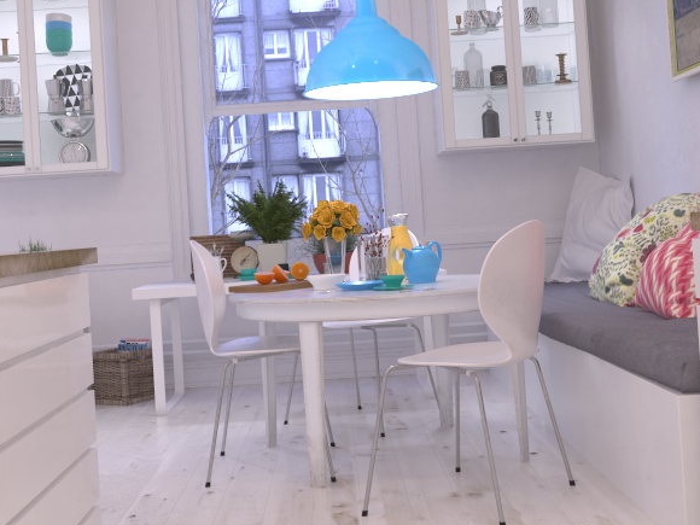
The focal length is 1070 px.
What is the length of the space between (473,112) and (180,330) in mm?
1976

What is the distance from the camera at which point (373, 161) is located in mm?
9486

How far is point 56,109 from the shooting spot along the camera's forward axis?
5708 mm

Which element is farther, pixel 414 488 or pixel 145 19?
pixel 145 19

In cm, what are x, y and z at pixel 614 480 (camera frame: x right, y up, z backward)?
(83, -68, -339)

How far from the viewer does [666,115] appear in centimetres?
492

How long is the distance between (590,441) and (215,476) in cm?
132

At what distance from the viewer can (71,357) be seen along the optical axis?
2692 millimetres

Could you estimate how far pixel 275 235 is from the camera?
5.58 m

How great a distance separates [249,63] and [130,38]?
0.70 metres

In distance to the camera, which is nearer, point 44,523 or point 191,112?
point 44,523

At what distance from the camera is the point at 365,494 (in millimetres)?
3473

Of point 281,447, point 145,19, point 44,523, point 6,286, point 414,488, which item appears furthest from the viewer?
point 145,19

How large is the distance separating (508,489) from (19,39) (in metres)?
3.74

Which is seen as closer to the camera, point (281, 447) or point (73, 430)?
point (73, 430)

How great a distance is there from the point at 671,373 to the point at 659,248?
104 cm

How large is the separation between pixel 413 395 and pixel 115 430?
1464 mm

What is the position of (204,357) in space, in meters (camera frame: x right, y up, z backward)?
(-0.83, -0.54, -6.16)

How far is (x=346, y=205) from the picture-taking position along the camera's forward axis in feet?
13.7

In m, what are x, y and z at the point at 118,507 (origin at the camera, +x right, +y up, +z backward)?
(-0.74, -0.79, -3.49)

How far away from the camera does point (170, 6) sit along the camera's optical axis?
240 inches

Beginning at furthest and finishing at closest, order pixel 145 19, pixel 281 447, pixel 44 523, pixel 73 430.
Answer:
pixel 145 19
pixel 281 447
pixel 73 430
pixel 44 523

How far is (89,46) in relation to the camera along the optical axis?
5.70 meters
